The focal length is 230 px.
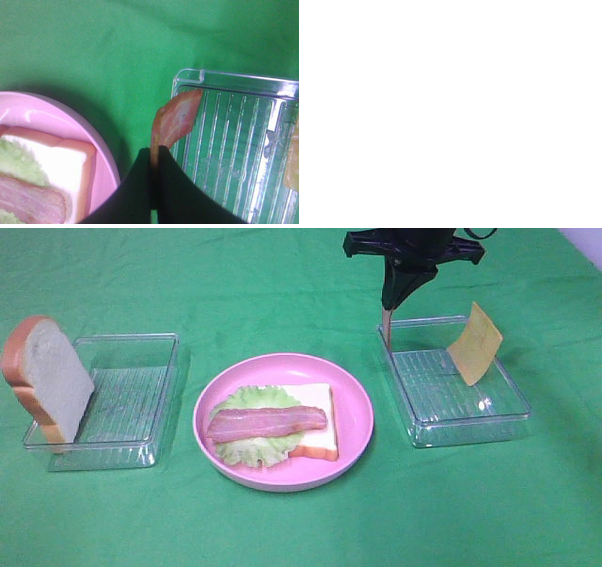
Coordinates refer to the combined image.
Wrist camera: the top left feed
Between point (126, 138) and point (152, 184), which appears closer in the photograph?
point (152, 184)

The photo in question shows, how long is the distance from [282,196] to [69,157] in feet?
0.683

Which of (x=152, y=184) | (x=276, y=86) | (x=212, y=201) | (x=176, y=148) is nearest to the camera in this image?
(x=212, y=201)

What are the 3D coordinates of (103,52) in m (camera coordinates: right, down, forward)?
(-0.047, -0.052, 0.239)

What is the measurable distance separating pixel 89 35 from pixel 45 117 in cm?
9.9

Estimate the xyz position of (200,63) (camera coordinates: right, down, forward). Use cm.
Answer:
(4.8, -3.8, 21.9)

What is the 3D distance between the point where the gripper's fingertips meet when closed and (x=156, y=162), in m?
0.020

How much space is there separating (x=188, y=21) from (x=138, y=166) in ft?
0.537

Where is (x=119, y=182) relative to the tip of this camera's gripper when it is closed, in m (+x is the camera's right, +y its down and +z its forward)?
(-0.029, 0.045, 0.105)

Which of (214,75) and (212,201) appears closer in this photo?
(212,201)

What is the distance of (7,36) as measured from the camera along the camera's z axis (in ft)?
0.837

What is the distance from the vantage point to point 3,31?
10.04 inches

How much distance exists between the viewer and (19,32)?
252 millimetres

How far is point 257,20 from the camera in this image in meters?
0.206

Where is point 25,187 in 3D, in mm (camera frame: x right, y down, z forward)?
(-127, 85, 242)

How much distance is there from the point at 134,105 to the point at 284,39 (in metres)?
0.149

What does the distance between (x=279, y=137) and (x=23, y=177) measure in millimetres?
256

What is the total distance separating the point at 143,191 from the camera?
3.07 inches

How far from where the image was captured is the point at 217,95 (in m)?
0.221

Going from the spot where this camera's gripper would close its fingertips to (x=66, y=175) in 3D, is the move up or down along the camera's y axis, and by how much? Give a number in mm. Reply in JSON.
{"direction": "down", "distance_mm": 41}

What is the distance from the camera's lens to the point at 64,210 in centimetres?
23.7

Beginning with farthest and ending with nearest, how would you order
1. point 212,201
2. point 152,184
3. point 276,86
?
point 276,86, point 152,184, point 212,201

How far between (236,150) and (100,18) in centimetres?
18.7

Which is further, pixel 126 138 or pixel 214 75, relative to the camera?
pixel 126 138

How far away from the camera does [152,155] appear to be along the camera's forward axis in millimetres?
106

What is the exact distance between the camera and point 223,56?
8.45 inches

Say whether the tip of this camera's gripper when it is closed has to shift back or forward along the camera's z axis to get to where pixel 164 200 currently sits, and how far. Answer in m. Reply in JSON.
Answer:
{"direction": "back", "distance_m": 0.042}
